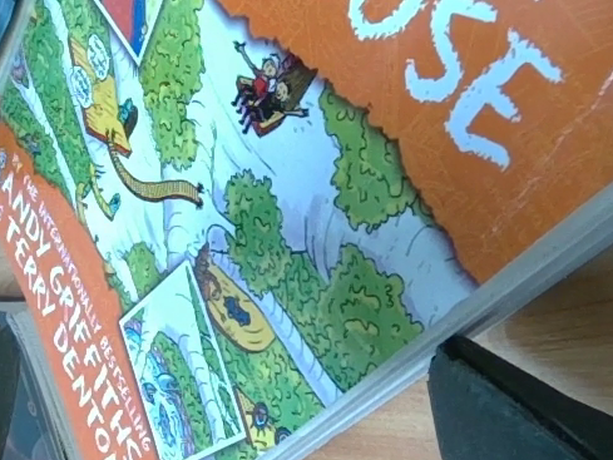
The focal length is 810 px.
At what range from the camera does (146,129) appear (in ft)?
0.58

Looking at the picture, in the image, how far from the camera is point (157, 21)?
0.17 m

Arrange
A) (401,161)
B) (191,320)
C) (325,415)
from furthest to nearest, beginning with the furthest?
(191,320)
(325,415)
(401,161)

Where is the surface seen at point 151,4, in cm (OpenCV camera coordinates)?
(-3.2, -4.6, 16.6)

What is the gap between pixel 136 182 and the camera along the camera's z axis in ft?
0.60

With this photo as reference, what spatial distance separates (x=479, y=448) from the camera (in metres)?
0.12

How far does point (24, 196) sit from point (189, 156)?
0.08 metres

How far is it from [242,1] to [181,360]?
8.1 centimetres

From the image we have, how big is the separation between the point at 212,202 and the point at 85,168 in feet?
0.16

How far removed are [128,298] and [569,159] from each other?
0.12 meters

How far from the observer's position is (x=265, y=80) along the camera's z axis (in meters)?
0.15

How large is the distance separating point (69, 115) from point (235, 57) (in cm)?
6.5

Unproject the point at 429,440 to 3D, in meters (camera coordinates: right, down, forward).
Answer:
(0.026, 0.045, 0.176)

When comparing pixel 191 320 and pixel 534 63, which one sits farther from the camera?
pixel 191 320

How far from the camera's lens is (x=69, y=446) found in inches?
10.60

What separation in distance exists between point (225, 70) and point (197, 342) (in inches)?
2.36

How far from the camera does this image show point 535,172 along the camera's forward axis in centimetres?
11.4

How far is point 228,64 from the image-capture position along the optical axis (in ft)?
0.50

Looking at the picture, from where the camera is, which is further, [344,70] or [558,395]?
[344,70]

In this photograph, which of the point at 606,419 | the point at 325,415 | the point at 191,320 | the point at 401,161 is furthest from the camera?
the point at 191,320

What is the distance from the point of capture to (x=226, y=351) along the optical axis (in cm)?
17.0

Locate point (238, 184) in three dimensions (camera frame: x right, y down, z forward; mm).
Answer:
(-14, -9, 157)

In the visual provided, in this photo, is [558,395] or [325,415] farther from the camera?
[325,415]
